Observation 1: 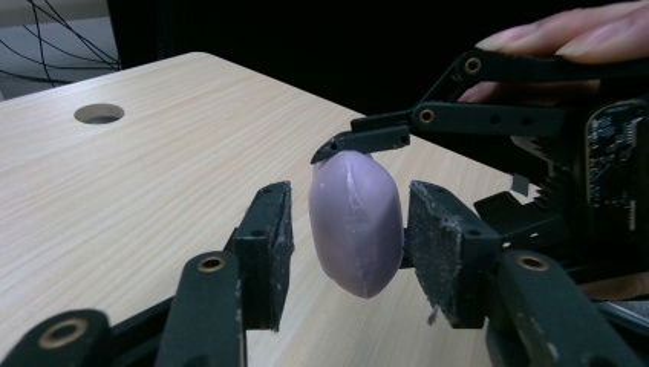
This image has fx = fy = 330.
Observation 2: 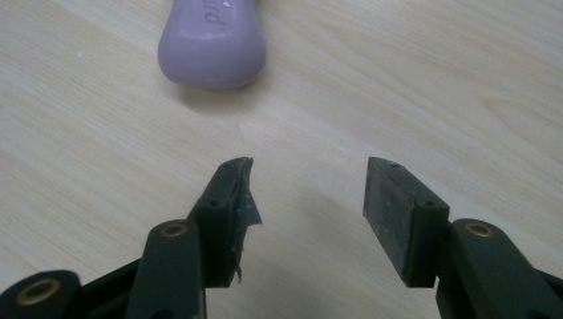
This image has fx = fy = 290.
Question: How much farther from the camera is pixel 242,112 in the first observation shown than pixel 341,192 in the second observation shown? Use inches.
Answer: 12.0in

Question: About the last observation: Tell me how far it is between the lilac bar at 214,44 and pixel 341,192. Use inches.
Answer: approximately 3.7in

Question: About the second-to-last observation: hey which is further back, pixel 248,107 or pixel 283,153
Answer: pixel 248,107

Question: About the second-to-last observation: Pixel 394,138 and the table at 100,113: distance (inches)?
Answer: approximately 15.5in

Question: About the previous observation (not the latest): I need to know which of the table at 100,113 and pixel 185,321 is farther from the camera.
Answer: the table at 100,113

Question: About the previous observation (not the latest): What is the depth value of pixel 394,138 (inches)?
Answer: approximately 5.0in

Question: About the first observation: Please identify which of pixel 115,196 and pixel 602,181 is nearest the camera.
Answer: pixel 602,181

